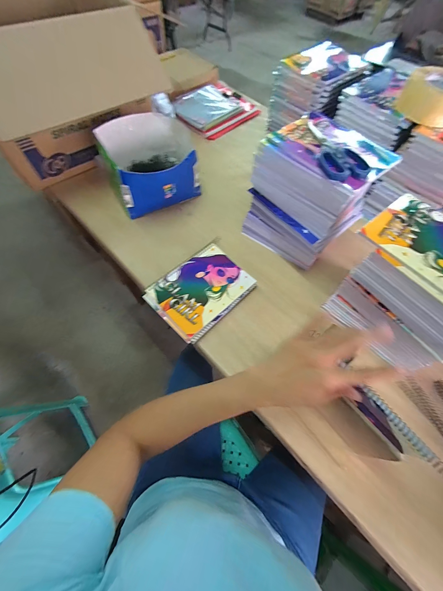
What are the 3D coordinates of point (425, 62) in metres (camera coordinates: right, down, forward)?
(1.530, -1.746, 1.757)

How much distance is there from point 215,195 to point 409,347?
60.2cm

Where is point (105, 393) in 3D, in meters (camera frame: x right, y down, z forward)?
(-0.649, 0.550, 1.311)

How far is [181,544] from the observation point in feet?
0.665

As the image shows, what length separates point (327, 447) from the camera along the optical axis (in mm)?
400

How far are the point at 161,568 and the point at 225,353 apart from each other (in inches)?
12.04

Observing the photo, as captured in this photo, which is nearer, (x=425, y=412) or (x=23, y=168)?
(x=425, y=412)

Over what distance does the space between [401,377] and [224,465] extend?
46.3cm

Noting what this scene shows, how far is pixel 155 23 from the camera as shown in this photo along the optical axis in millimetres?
1076

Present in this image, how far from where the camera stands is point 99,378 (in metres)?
1.344

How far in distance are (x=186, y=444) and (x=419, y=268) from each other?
0.571 m

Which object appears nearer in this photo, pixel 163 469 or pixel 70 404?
pixel 163 469

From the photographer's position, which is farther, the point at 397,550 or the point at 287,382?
the point at 397,550

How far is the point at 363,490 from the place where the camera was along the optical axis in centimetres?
37.5

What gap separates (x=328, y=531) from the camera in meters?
0.914

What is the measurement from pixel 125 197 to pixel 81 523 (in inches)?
23.07

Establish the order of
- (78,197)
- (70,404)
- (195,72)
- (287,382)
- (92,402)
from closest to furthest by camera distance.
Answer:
1. (287,382)
2. (78,197)
3. (195,72)
4. (70,404)
5. (92,402)

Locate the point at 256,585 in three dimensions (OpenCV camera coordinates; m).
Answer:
(0.029, 0.237, 0.191)

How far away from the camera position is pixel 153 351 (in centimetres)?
141.0

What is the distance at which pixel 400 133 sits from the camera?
1.707ft

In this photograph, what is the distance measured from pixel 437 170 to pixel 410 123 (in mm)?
117

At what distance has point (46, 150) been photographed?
63.2cm

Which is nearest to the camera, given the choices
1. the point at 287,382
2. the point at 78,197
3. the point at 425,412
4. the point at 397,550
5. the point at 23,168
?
the point at 287,382
